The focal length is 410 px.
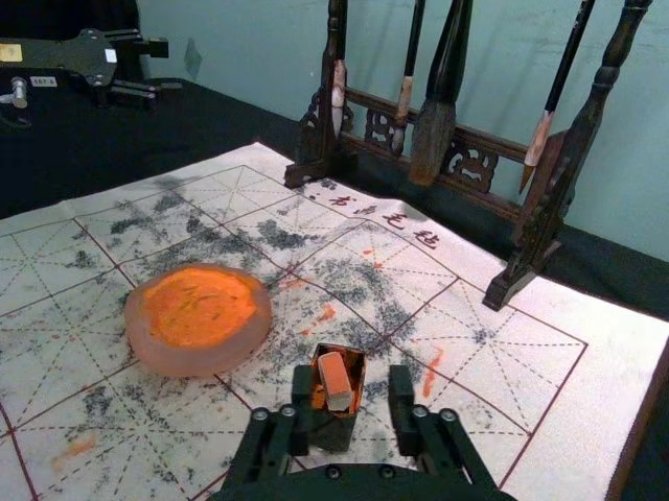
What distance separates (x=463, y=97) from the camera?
0.447m

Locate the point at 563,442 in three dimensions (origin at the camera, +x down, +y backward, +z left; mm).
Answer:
(105, -222, -127)

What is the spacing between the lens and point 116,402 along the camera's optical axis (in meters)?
0.232

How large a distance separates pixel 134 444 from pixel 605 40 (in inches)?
18.01

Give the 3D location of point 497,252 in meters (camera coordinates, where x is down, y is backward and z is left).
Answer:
(0.001, -0.367, -0.148)

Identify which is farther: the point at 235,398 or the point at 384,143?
the point at 384,143

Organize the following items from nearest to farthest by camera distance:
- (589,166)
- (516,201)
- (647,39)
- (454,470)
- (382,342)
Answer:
(454,470), (382,342), (647,39), (589,166), (516,201)

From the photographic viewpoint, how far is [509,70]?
0.406 meters

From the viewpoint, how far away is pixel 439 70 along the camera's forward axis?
0.300 meters

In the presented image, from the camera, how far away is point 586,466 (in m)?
0.212

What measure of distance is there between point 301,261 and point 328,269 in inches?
1.06

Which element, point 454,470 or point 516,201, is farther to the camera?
point 516,201

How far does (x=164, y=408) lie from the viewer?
0.756 ft

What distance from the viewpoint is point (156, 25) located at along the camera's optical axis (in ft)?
2.728

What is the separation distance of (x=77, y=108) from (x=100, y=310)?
19.30 inches

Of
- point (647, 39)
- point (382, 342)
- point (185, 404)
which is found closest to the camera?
point (185, 404)

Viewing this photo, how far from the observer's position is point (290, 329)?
280 millimetres

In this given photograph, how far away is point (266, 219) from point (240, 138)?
0.223m

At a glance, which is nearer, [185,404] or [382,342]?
[185,404]

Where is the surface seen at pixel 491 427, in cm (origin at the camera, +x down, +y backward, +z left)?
(9.8, -22.7, -8.9)

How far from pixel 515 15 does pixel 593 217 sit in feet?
0.681

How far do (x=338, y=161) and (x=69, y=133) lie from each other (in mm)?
373

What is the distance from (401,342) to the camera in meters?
0.276
